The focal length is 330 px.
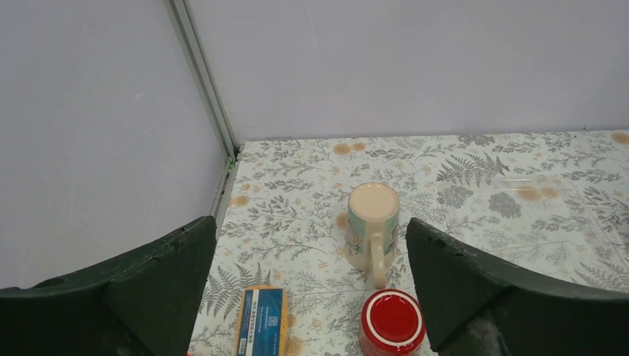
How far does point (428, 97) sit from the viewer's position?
0.701m

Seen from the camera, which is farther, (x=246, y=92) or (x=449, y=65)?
(x=246, y=92)

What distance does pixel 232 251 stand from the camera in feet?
1.973

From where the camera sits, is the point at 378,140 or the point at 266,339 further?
the point at 378,140

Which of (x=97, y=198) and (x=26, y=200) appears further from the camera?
(x=97, y=198)

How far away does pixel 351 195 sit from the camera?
488 mm

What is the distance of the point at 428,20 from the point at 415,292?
471 mm

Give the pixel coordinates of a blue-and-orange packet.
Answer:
(262, 322)

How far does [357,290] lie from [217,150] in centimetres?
45.5

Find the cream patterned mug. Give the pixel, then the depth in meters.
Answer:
(372, 223), 0.460 meters

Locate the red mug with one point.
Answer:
(391, 323)

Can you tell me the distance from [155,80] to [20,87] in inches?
8.99

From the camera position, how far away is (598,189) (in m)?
0.623

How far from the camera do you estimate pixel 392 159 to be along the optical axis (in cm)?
72.6

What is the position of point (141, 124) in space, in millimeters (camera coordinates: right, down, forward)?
(-265, -81, 494)

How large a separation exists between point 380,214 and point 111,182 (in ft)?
1.217

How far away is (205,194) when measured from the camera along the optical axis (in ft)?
2.307

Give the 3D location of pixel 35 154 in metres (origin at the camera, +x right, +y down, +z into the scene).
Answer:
(-0.286, -0.024, 0.329)

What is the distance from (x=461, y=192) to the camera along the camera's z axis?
0.646m

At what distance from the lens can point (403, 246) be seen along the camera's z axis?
0.578 metres
